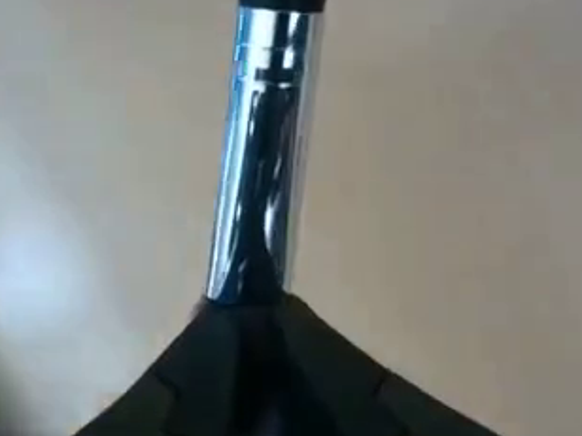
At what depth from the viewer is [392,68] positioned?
181 mm

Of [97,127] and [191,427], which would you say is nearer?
[191,427]

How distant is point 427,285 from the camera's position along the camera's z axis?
0.204m

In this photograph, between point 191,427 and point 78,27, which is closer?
point 191,427

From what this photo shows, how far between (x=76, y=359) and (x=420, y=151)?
0.774 ft

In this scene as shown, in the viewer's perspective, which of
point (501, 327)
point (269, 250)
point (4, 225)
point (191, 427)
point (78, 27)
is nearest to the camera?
point (191, 427)

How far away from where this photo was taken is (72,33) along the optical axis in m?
0.236

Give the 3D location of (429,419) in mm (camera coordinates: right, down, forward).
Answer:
(14, 21, 67)

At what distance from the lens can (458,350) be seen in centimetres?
20.7

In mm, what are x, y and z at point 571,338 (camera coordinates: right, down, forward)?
(79, 35, 188)

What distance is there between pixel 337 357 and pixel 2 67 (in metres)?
0.246

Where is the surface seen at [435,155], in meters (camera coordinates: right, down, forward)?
(0.041, -0.018, 0.186)

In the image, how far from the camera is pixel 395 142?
0.623ft

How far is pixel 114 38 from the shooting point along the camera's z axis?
0.227m

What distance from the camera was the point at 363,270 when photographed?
0.214m

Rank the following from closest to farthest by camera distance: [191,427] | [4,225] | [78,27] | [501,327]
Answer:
1. [191,427]
2. [501,327]
3. [78,27]
4. [4,225]

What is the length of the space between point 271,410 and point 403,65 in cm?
11.9

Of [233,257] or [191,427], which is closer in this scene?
[191,427]

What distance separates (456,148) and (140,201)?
13.2 centimetres

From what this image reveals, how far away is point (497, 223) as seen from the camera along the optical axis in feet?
0.606

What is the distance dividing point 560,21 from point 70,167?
0.199 m

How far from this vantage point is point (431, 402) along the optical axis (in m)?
0.071
